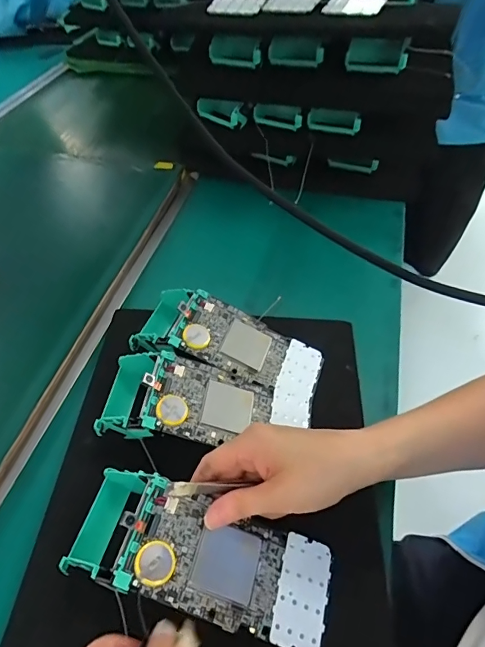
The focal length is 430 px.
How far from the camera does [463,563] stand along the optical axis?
0.411 m

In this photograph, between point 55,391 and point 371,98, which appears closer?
point 55,391

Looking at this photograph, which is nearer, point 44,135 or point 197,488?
point 197,488

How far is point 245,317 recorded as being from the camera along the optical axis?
409 millimetres

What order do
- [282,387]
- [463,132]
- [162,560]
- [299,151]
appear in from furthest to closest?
[463,132] → [299,151] → [282,387] → [162,560]

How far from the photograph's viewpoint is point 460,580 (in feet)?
1.309

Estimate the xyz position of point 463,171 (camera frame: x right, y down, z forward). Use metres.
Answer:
(0.630, -0.431, 1.254)

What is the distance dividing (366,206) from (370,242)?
6.8 cm

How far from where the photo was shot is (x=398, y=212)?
57.7cm

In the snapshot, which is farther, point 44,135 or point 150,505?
point 44,135

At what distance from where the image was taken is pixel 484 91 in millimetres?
1044

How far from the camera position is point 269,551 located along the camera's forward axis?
0.963 feet

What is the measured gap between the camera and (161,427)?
0.325 m

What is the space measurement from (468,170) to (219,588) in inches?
52.06

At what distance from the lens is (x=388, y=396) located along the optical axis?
1.306ft

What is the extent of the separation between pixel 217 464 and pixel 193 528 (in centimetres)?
4.3

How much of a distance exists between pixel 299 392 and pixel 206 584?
17.2cm

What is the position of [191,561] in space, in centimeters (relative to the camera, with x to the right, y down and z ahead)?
(-3.3, 15.2, 27.4)

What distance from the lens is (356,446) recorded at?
28.7 centimetres

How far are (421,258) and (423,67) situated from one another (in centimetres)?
107.8

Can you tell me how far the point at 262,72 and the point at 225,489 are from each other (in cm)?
51.4

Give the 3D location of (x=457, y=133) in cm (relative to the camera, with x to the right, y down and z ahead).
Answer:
(54.3, -47.9, 111.1)

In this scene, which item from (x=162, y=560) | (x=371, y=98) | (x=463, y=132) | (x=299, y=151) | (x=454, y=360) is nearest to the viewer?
(x=162, y=560)
